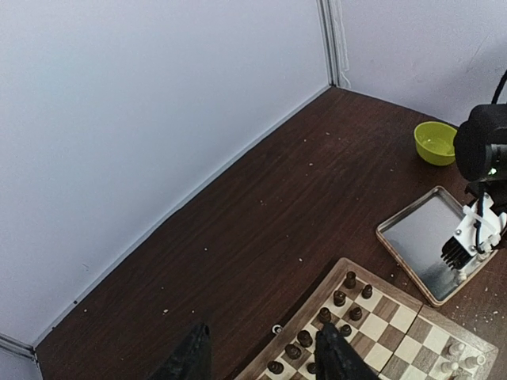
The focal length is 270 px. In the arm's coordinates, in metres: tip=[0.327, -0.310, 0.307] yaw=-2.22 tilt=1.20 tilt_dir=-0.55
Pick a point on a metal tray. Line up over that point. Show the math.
Metal tray: at (414, 235)
Spot straight below the gripper: below the picture
Offset right in the picture ≈ 0.192 m
Offset up in the picture ≈ 0.205 m
Picture right, in the arm's axes = (cos(yaw), sin(yaw)) = (cos(-2.22), sin(-2.22)) = (-0.605, -0.797)
Picture up, in the arm's axes = (-sin(yaw), cos(yaw)) = (0.797, -0.605)
Move = offset right · picture right + offset up · picture up = 0.192 · (-0.605, -0.797) + 0.205 · (0.797, -0.605) = (0.047, -0.277) m
Target = tip + move = (0.327, -0.310) + (0.047, -0.277) = (0.374, -0.587) m
Length of the move = √(0.047² + (-0.277)²) = 0.281 m
Already lined up (within 0.02 m)? 0.281 ≥ 0.02, so no
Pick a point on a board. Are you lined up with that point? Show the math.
Board: at (402, 338)
Spot straight below the gripper: below the picture
Offset right in the picture ≈ 0.122 m
Offset up in the picture ≈ 0.038 m
Picture right, in the arm's axes = (cos(yaw), sin(yaw)) = (cos(-2.22), sin(-2.22)) = (-0.605, -0.797)
Picture up, in the arm's axes = (-sin(yaw), cos(yaw)) = (0.797, -0.605)
Move = offset right · picture right + offset up · picture up = 0.122 · (-0.605, -0.797) + 0.038 · (0.797, -0.605) = (-0.044, -0.120) m
Target = tip + move = (0.327, -0.310) + (-0.044, -0.120) = (0.283, -0.430) m
Length of the move = √((-0.044)² + (-0.120)²) = 0.128 m
Lined up (within 0.02 m)? 0.128 ≥ 0.02, so no
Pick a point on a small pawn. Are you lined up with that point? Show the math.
Small pawn: at (447, 367)
Spot straight below the gripper: below the picture
Offset right in the picture ≈ 0.179 m
Offset up in the picture ≈ -0.017 m (measured parallel to the ground, though from here the point appears above the landing spot)
Picture right, in the arm's axes = (cos(yaw), sin(yaw)) = (cos(-2.22), sin(-2.22)) = (-0.605, -0.797)
Picture up, in the arm's axes = (-sin(yaw), cos(yaw)) = (0.797, -0.605)
Move = offset right · picture right + offset up · picture up = 0.179 · (-0.605, -0.797) + (-0.017) · (0.797, -0.605) = (-0.122, -0.132) m
Target = tip + move = (0.327, -0.310) + (-0.122, -0.132) = (0.205, -0.442) m
Length of the move = √((-0.122)² + (-0.132)²) = 0.180 m
Lined up (within 0.02 m)? 0.180 ≥ 0.02, so no
